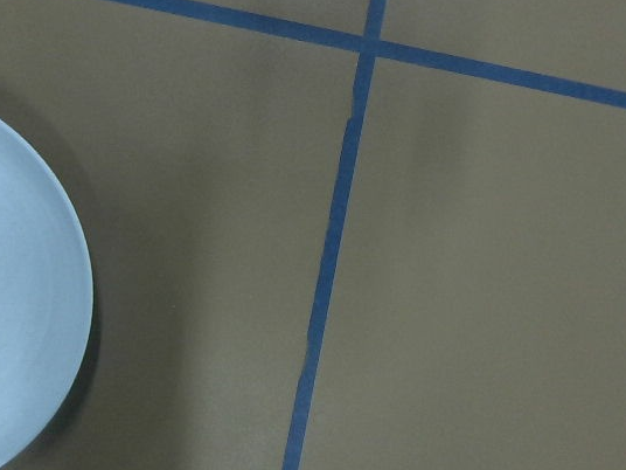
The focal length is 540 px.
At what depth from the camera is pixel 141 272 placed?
0.32 m

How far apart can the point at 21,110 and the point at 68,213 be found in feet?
0.23

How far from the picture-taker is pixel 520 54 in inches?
13.16

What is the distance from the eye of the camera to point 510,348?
343 mm

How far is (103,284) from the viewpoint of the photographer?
31.9 cm

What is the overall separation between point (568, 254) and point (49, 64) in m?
0.34

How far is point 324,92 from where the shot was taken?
0.33 m

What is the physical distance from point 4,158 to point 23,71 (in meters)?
0.05

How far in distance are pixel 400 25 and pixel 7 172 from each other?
0.804 ft

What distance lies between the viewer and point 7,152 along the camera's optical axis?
0.30 metres

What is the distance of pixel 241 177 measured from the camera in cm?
32.3

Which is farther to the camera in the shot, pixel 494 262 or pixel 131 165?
pixel 494 262

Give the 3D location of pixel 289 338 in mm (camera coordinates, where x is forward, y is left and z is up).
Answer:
(330, 15, -63)

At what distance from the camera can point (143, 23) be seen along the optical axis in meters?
0.31

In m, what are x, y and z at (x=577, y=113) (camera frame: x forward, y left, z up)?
(0.339, -0.166, 0.076)

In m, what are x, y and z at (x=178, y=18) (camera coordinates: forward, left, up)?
(0.315, 0.079, 0.127)

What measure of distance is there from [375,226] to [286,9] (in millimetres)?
140

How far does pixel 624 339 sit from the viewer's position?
1.148ft

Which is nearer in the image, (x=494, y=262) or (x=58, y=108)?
(x=58, y=108)

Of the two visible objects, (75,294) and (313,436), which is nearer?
(75,294)

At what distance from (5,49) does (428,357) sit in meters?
0.31
